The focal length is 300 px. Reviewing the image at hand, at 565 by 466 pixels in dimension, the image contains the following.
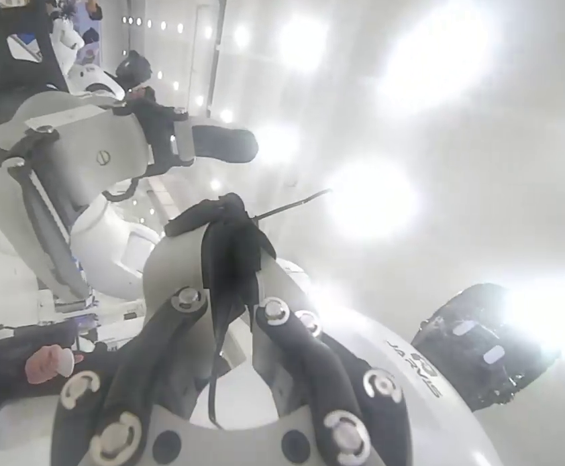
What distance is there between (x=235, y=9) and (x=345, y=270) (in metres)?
4.759

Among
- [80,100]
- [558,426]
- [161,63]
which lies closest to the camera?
[80,100]

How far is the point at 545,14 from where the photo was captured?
3.165 metres

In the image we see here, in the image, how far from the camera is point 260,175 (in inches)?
207.24

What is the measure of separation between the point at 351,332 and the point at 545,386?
414.2cm

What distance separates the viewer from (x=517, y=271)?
3493mm

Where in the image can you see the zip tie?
[296, 202]

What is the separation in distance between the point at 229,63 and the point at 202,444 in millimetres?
6191

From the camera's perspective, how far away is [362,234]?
441.5cm

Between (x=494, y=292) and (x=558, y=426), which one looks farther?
(x=558, y=426)

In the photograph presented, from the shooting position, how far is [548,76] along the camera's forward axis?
3182 millimetres

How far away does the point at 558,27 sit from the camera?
3.120 metres

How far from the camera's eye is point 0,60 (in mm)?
154

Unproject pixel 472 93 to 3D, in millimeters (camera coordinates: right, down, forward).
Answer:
(1968, -1485, 3541)

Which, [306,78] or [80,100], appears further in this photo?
[306,78]

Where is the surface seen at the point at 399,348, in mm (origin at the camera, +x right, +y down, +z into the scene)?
(137, 141, 389)

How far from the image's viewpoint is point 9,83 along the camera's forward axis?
0.160m

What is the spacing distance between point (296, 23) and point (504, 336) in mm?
5157
